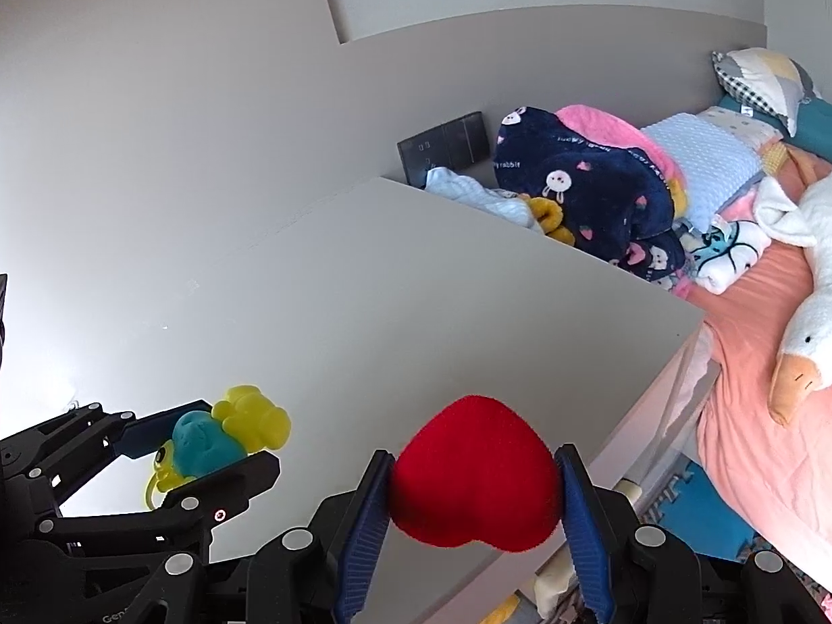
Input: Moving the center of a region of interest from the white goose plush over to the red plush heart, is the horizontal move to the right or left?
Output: left
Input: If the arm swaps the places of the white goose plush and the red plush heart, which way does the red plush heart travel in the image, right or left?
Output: right
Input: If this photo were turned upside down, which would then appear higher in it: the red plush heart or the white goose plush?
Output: the red plush heart
